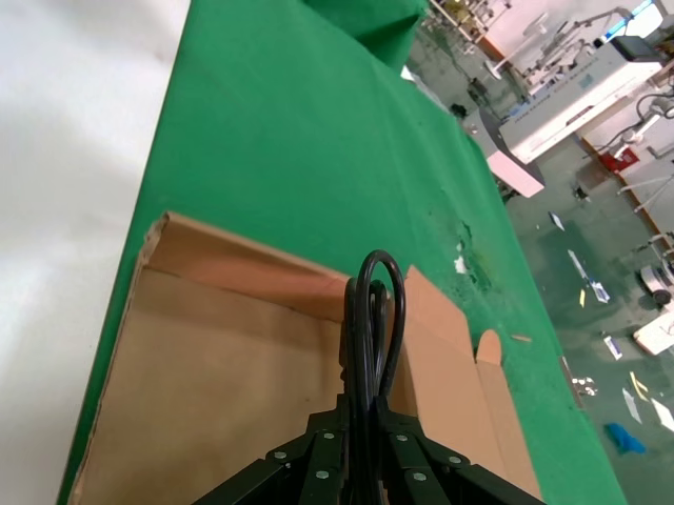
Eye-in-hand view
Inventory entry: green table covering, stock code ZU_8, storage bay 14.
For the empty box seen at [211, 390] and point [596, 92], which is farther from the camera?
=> My answer is point [596, 92].
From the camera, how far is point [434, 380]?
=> Its depth is about 31.6 cm.
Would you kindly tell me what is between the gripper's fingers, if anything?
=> A looped black cable
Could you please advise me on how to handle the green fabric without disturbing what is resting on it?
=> Clear everything off it first, then lift it gently by its edges.
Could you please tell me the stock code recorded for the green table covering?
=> ZU_8
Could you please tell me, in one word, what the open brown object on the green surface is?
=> Box
